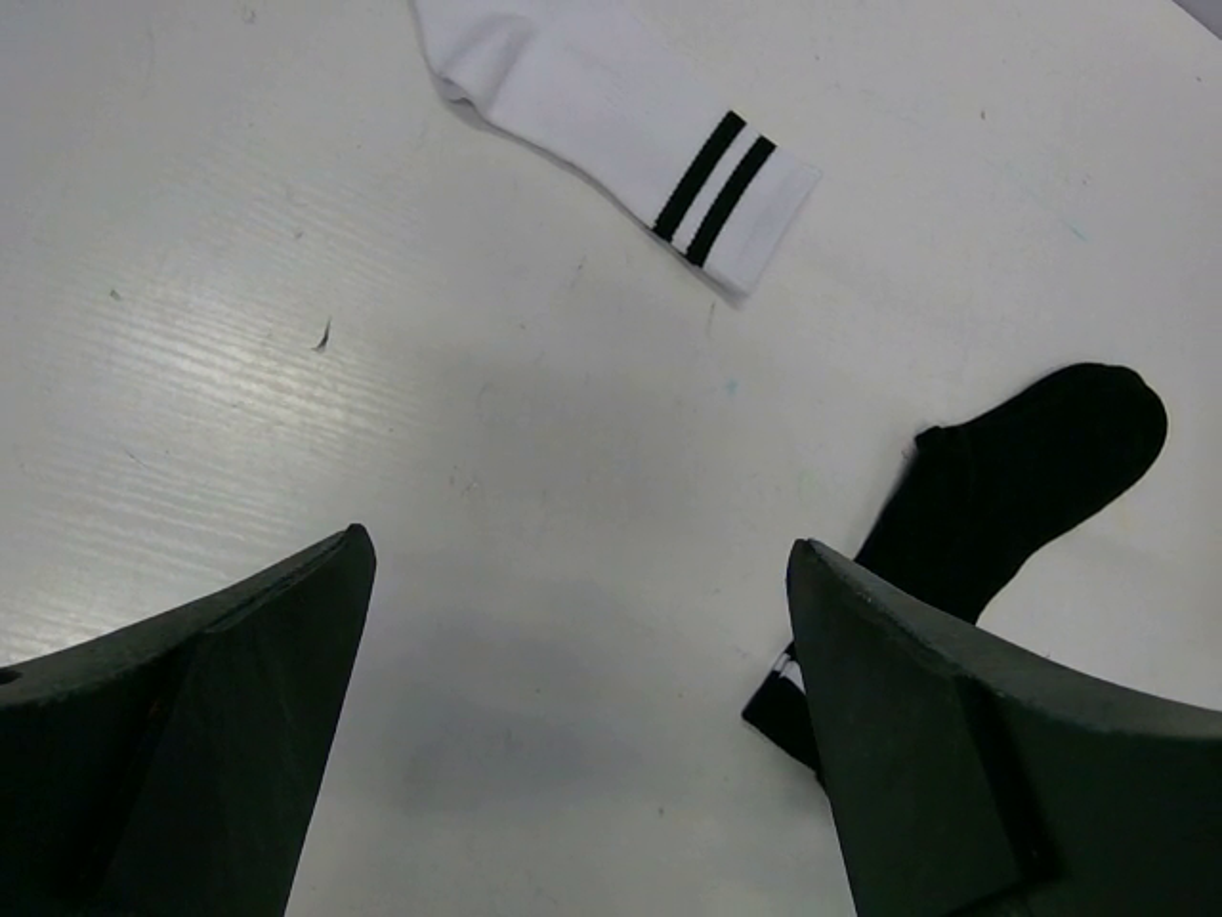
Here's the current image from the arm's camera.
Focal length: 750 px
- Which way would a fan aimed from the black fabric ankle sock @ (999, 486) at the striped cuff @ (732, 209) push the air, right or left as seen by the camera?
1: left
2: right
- 1
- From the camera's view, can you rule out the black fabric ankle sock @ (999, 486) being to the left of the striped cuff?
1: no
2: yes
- 2
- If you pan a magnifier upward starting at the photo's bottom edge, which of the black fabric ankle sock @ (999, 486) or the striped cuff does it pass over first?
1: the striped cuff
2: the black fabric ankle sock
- 2
